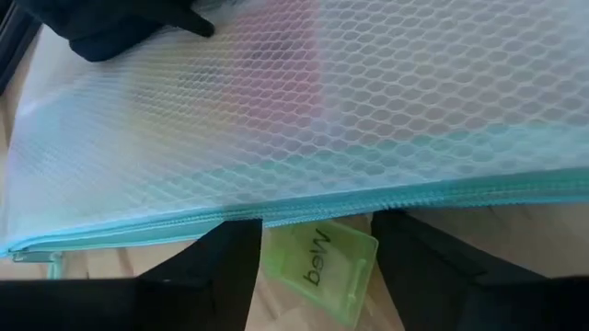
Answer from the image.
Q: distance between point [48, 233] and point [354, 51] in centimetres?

Best guess: 16.2 cm.

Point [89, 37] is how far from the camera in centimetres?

Maybe 14.9 cm.

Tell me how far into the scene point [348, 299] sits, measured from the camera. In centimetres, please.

Estimated at 9.7 cm.

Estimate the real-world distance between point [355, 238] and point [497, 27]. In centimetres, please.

Approximately 7.3 cm.

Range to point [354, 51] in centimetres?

Close to 9.8 cm.

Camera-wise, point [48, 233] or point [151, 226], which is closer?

Pretty sure it's point [151, 226].

